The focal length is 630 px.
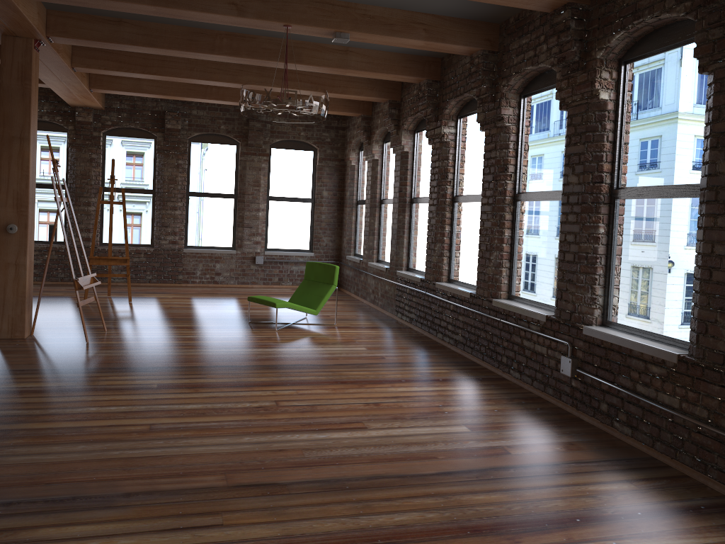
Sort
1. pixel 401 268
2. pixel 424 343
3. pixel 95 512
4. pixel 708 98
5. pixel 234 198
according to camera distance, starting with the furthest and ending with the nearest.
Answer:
pixel 234 198
pixel 401 268
pixel 424 343
pixel 708 98
pixel 95 512

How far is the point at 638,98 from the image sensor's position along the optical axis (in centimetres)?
455

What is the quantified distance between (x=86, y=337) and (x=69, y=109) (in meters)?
5.93

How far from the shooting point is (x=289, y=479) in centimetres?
338

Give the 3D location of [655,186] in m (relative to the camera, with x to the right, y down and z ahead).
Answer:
(2.03, -0.39, 4.33)

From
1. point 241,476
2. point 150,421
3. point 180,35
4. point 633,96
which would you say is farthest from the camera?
point 180,35

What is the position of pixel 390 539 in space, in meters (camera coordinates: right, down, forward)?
(0.13, 1.33, 2.81)

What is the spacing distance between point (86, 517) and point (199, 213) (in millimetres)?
9226

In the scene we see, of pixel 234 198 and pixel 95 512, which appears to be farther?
pixel 234 198

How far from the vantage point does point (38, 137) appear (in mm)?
10965

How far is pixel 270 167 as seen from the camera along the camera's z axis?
12075 millimetres

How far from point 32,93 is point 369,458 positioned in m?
5.20

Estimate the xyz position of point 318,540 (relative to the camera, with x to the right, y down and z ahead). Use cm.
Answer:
(-19, 131, 276)

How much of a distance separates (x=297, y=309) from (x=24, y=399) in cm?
364

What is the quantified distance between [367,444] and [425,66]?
4.96 metres

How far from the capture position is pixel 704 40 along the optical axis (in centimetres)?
369

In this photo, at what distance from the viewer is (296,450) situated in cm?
380

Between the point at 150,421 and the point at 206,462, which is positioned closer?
the point at 206,462

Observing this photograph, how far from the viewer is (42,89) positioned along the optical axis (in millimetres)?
10727

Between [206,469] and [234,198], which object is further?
[234,198]

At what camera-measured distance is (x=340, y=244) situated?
12336mm

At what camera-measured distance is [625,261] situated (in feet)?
15.1

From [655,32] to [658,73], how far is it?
28 cm
